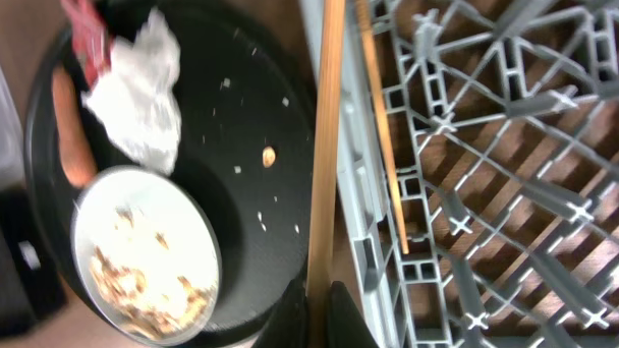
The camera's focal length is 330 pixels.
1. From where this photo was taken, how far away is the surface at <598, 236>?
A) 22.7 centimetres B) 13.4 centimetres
A
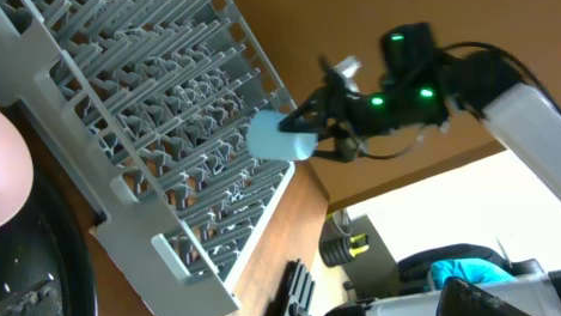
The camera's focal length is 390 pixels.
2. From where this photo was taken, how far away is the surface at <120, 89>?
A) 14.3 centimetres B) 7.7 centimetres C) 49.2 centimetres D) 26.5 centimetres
C
